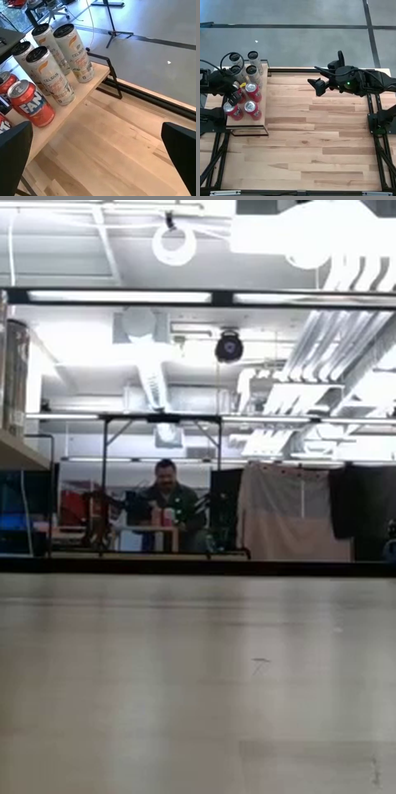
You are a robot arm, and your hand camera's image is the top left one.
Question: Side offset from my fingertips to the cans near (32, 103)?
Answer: Close to 12.6 cm left.

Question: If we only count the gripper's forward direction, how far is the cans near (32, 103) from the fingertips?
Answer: 26.6 cm.

